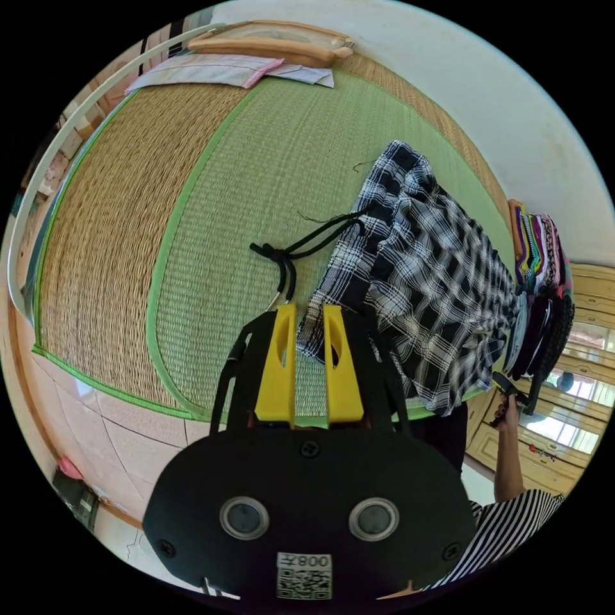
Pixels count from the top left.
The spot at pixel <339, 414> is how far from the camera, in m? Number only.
0.062
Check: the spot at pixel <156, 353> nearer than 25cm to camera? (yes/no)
Yes
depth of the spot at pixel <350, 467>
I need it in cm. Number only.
4.1
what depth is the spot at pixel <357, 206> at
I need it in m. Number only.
0.167
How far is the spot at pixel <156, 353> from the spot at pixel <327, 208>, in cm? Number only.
20.8
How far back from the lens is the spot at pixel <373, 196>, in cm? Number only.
16.6
